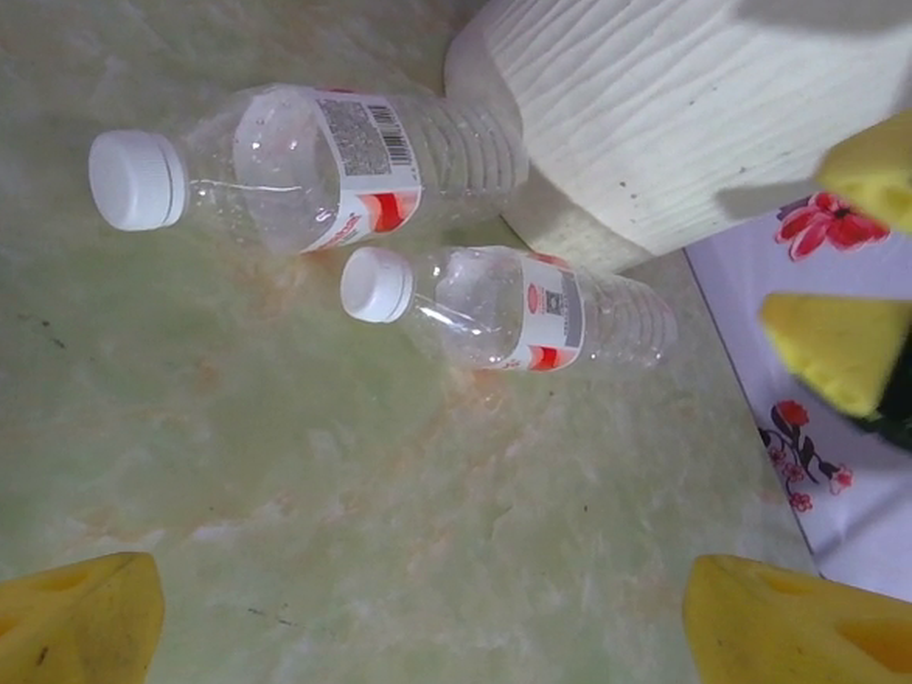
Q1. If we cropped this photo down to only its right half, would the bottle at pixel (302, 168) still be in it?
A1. no

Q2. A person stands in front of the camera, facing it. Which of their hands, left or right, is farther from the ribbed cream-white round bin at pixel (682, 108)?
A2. right

